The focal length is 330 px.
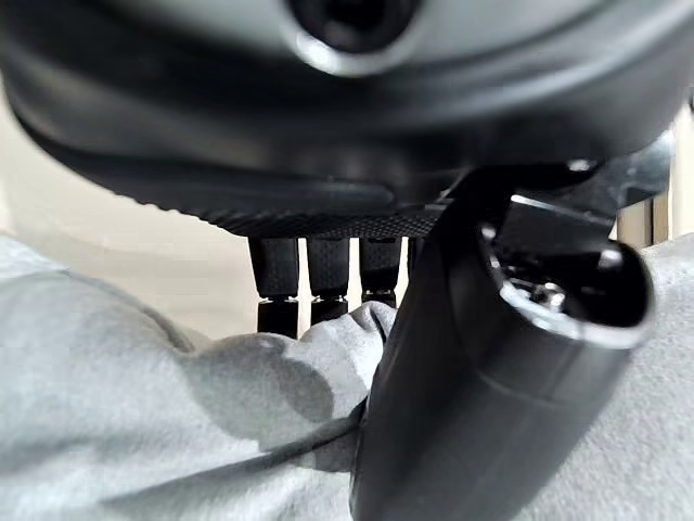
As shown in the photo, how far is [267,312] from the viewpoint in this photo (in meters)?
0.126

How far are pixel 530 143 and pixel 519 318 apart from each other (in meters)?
0.030

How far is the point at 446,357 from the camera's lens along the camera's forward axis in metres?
0.072

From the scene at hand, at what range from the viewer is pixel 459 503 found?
8.9 cm

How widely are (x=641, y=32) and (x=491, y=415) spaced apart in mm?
67

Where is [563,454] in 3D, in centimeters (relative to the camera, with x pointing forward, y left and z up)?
(8.0, -4.9, -4.4)

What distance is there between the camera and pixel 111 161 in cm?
6.0

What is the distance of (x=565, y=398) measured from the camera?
6.4 centimetres

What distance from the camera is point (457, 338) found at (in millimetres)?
69

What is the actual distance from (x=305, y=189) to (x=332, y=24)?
0.029 m

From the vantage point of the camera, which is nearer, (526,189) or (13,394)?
(526,189)

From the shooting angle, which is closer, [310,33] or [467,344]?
[310,33]

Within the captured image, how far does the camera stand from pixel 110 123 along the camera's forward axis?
5.3 centimetres

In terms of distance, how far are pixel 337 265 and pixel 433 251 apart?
6.3 centimetres

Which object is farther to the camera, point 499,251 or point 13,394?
point 13,394

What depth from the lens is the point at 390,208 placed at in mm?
79

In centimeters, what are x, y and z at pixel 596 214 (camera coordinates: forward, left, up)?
(6.2, -4.4, 1.1)
